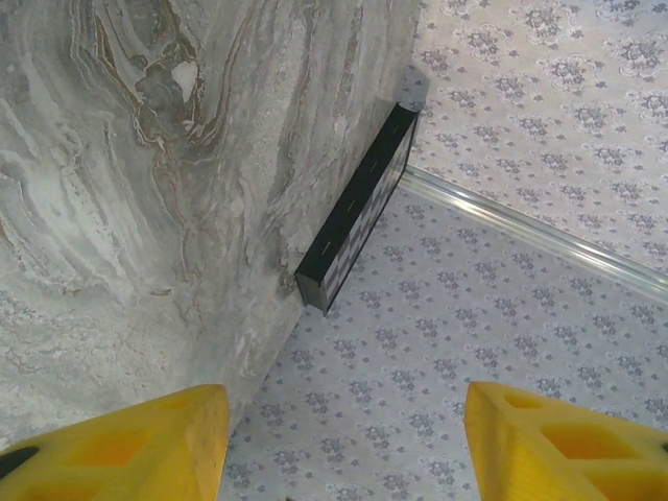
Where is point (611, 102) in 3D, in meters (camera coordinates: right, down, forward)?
(0.398, -0.217, 0.592)

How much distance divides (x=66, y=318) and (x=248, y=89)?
0.179 m

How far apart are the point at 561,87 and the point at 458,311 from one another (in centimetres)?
45.3

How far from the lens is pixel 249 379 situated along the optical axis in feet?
2.034

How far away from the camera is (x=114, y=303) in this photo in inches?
9.68

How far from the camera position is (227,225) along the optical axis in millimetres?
337

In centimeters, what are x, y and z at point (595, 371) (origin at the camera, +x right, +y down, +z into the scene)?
(51.0, 23.8, 80.6)

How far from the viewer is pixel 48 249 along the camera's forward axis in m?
0.185

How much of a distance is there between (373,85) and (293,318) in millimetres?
405

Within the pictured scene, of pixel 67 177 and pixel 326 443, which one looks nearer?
pixel 67 177

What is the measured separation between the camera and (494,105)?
2.282ft

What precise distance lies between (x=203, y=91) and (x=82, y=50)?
8.0cm

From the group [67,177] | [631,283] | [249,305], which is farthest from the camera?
[631,283]

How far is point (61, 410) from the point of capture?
9.65 inches

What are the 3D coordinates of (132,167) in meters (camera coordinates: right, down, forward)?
(-0.107, -0.043, 0.211)

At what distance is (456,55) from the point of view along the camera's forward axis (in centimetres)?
64.8

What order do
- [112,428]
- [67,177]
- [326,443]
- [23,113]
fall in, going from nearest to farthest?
[112,428], [23,113], [67,177], [326,443]

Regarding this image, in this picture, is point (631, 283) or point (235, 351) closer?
point (235, 351)

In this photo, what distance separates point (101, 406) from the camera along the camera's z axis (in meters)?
0.283

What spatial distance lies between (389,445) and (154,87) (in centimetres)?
73.1

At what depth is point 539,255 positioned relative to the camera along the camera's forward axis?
2.949ft

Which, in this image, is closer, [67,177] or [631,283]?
[67,177]

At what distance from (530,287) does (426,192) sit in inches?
12.13
